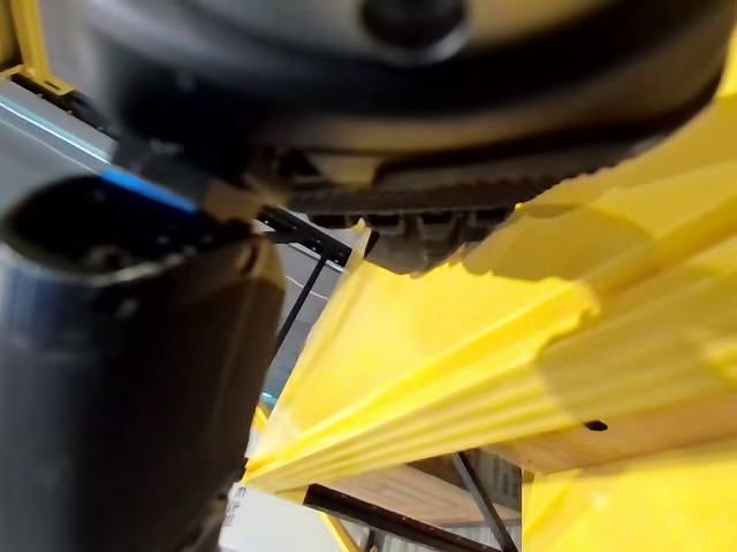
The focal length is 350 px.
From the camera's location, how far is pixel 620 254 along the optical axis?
92 millimetres

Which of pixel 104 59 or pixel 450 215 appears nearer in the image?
pixel 104 59

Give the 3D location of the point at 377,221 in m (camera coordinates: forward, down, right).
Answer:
(0.085, -0.015, 0.000)

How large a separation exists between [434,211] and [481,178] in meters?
0.014

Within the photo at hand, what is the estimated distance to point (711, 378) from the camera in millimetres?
82

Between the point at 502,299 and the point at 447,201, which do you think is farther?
the point at 502,299

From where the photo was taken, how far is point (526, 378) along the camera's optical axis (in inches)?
4.30

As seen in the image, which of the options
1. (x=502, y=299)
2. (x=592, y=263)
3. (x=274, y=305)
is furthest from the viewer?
(x=502, y=299)

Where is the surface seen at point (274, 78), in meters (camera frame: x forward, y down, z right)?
(0.046, -0.027, -0.013)

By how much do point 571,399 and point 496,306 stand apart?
3.8 cm

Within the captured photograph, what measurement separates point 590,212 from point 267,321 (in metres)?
0.106

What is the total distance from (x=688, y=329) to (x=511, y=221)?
8.3 cm

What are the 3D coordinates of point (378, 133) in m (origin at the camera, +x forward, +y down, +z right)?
(0.051, -0.022, 0.000)

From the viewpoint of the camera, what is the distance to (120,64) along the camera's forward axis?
1.73 inches

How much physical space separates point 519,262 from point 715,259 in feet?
0.196

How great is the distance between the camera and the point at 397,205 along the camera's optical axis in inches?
2.68

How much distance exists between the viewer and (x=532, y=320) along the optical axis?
4.34 inches

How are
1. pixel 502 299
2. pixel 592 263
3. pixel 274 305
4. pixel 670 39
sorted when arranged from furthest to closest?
pixel 502 299, pixel 592 263, pixel 274 305, pixel 670 39

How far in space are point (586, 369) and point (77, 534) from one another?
11.5cm

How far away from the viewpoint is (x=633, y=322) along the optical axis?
85 mm

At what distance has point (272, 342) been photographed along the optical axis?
2.82 inches

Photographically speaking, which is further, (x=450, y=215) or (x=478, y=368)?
(x=478, y=368)

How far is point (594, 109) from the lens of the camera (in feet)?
0.165
